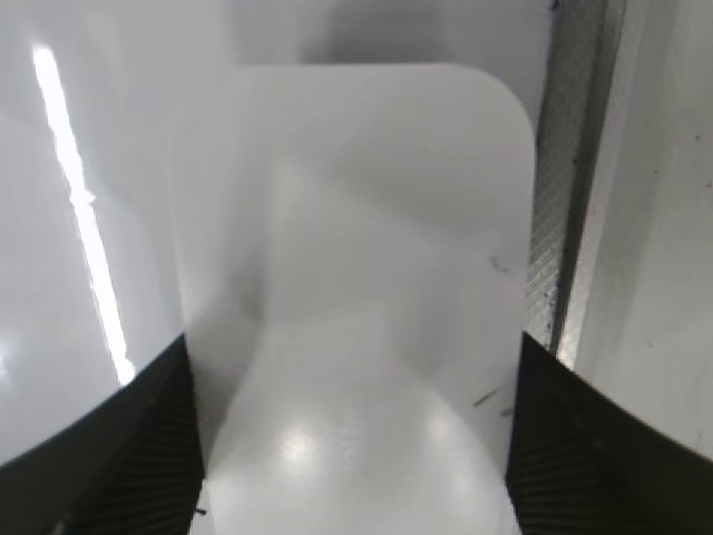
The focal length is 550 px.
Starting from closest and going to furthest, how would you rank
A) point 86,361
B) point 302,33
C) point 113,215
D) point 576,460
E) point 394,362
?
1. point 576,460
2. point 394,362
3. point 302,33
4. point 113,215
5. point 86,361

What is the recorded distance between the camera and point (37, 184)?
145 mm

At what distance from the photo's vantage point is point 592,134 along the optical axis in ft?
0.42

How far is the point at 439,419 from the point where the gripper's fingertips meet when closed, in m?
0.02

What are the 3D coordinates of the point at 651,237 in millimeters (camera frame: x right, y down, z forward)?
(74, -2, 140)

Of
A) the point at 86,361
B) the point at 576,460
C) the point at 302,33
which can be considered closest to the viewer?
the point at 576,460

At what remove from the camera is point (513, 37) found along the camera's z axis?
0.391 ft

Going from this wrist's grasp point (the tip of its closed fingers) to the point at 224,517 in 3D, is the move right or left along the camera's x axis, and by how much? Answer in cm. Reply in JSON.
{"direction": "left", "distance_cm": 2.6}

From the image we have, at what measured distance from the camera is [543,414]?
92 mm

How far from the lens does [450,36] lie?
0.12 metres

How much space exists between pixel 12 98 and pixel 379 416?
0.12m

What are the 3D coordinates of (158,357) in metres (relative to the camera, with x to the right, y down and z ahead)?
(-0.036, 0.020, 0.099)

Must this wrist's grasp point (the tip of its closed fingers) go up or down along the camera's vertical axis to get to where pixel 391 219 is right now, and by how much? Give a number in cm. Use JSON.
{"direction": "up", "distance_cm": 3.0}

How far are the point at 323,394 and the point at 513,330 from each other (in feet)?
0.12

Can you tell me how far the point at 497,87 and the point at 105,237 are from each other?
0.11 m

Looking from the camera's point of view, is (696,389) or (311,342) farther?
(696,389)

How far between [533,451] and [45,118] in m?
0.13

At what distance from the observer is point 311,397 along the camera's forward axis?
10.4cm

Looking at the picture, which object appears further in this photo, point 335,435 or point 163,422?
point 335,435

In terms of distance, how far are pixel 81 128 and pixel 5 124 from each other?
0.066 feet

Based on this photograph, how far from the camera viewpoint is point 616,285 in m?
0.15

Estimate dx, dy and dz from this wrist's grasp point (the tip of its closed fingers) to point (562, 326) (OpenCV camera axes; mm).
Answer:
(57, -4, 31)

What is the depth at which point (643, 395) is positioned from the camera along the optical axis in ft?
0.54

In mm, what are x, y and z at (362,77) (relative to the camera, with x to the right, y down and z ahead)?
(1, -27, 86)

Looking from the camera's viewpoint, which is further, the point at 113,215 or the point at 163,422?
the point at 113,215

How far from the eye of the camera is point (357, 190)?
0.300 ft

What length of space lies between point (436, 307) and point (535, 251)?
0.180ft
